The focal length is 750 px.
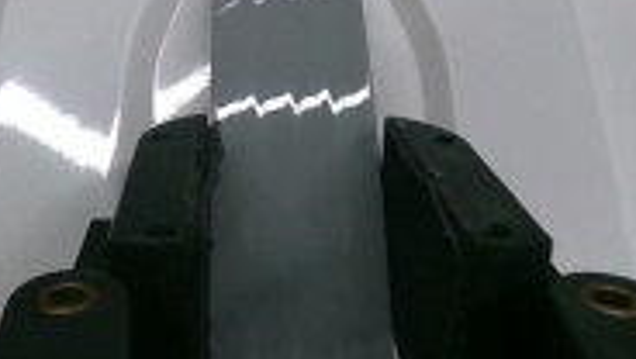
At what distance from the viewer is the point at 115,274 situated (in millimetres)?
73

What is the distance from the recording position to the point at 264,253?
0.093 meters

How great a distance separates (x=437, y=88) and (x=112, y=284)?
0.066 metres

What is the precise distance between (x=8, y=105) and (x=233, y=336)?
5.6 cm

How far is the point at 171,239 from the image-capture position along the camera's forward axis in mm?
73

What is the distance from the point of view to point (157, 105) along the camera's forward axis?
4.57 inches

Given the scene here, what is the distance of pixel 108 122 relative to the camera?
11.4 centimetres

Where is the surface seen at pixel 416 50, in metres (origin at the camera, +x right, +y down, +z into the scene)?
(0.015, -0.021, 0.122)

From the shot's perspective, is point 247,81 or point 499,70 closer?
point 247,81

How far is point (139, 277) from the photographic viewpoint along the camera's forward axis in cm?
7.3

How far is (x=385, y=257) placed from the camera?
96mm

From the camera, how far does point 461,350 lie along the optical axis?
7.8 cm

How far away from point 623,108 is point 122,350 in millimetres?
92

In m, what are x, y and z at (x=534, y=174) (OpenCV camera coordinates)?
(0.031, -0.001, 0.114)

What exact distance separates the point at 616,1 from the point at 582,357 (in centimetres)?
8.7

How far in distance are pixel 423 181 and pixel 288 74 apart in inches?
1.10

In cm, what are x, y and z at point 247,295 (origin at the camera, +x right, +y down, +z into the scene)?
(-0.9, 1.4, 9.1)

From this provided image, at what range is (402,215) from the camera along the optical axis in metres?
0.092

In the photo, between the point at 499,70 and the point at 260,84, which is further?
the point at 499,70
